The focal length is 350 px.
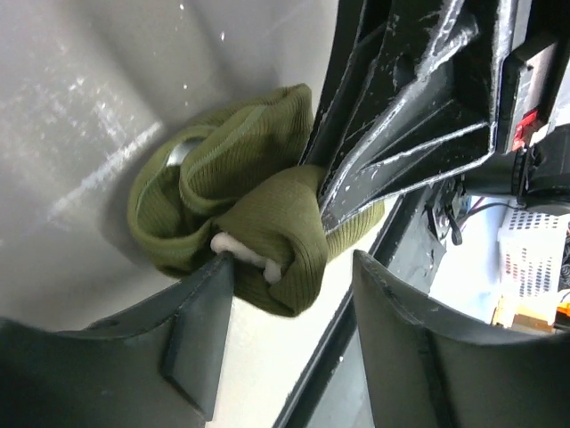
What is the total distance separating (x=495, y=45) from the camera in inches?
3.67

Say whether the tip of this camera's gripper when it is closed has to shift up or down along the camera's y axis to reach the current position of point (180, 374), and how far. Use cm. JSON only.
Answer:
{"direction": "down", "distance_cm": 1.7}

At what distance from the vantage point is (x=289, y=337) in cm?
21.9

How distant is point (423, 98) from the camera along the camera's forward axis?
12.0 cm

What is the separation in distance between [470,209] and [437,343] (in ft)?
1.399

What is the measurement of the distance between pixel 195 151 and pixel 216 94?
0.033m

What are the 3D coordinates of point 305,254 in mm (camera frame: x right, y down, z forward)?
(6, 14, 123)

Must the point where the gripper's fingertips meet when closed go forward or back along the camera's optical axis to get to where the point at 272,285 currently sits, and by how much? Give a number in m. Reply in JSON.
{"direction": "back", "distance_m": 0.021}

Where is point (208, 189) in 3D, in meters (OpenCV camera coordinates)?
(-0.033, -0.010, 0.142)

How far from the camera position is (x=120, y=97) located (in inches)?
4.74

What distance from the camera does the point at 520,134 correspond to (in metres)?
0.125

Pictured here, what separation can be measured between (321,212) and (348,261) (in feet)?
0.426

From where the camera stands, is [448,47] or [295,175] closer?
[448,47]

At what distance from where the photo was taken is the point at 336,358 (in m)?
0.272

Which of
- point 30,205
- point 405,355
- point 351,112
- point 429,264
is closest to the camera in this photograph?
point 405,355

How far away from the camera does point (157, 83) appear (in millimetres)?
130

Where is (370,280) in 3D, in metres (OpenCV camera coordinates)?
(0.025, 0.021, 0.109)

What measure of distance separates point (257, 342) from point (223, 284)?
0.286 ft

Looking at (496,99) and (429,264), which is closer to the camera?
(496,99)

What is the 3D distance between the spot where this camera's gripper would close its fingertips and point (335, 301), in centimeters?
12.0

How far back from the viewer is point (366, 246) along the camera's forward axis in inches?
11.11

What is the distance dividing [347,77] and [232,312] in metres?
0.123

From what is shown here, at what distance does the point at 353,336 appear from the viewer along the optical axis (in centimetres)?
28.2

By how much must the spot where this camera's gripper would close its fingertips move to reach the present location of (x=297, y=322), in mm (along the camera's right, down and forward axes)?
(4, 50, 73)

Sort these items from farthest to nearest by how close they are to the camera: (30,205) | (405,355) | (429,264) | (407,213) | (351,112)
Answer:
(429,264) > (407,213) > (351,112) > (30,205) > (405,355)

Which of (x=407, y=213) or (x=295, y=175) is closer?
(x=295, y=175)

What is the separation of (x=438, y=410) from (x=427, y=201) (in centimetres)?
32.6
